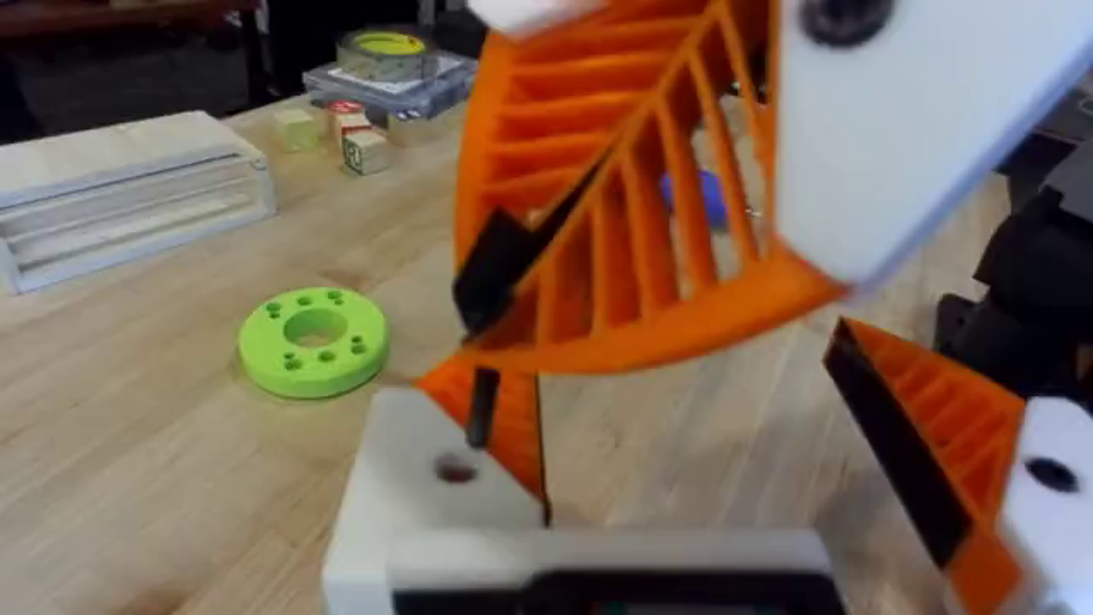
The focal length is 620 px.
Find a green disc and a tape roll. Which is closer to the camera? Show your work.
Green disc: at (313, 333), depth ≈ 40.5 cm
Tape roll: at (385, 57), depth ≈ 68.1 cm
Compare the depths: 40.5 < 68.1
Closer to the camera: green disc
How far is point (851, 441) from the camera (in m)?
0.39
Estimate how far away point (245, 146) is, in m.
0.49
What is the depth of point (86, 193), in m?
0.43
